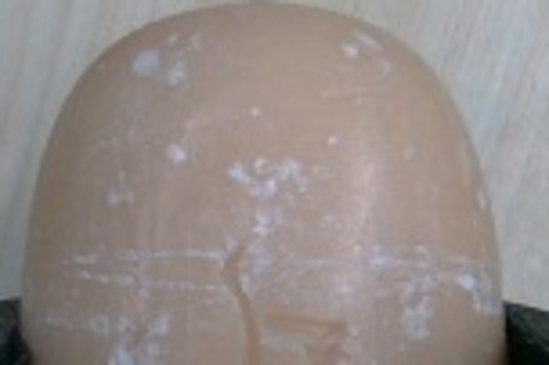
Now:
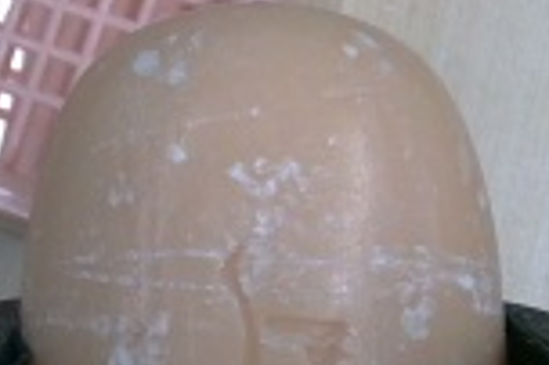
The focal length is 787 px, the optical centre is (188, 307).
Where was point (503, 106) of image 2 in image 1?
out of view
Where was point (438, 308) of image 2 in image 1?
moved
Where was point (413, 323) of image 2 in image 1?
moved
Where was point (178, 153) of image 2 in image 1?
moved
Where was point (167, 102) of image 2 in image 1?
moved
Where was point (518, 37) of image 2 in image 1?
out of view
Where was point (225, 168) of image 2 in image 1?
moved
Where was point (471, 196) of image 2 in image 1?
on the gripper
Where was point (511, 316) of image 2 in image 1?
on the gripper
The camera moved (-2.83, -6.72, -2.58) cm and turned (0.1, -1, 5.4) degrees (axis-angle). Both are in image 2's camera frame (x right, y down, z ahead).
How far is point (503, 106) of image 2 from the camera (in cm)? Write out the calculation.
In image 1: out of view, so can't triangulate
Depth ≈ 17.4 cm
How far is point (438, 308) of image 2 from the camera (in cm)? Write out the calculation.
In image 1: it moved, so can't triangulate
Depth ≈ 8.0 cm
